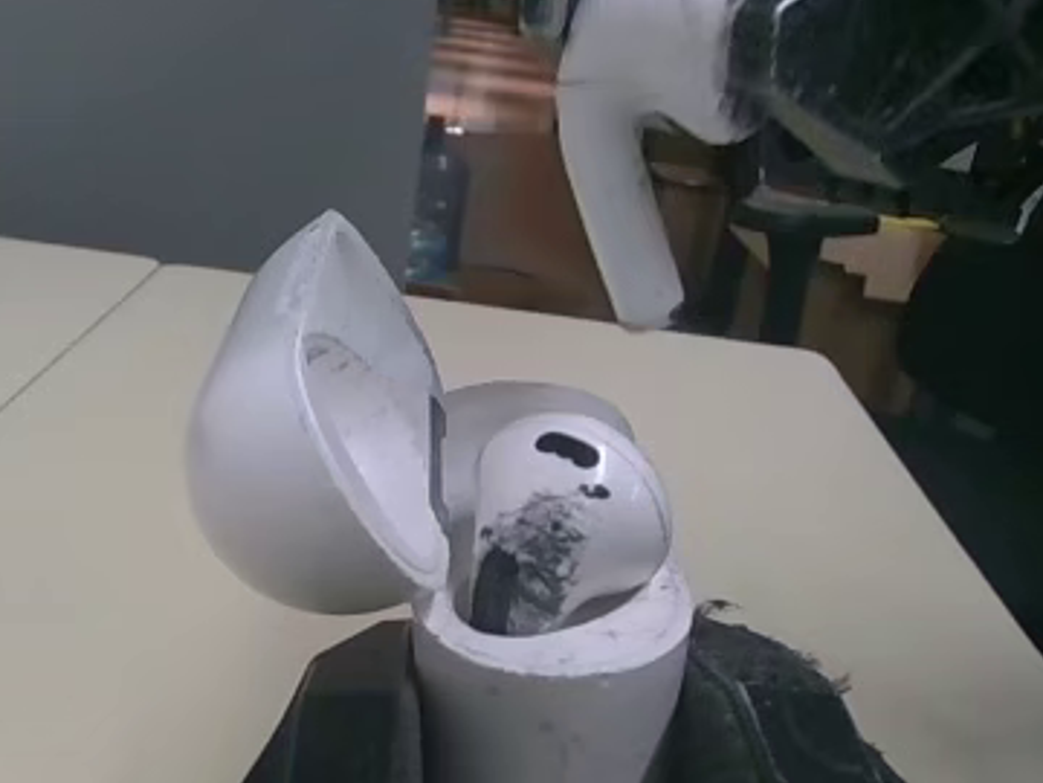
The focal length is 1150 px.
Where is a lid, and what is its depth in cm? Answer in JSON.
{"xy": [320, 424], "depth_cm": 7.5}
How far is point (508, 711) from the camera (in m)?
0.076
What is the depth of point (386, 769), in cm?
7.0
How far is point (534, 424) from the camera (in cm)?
8.5
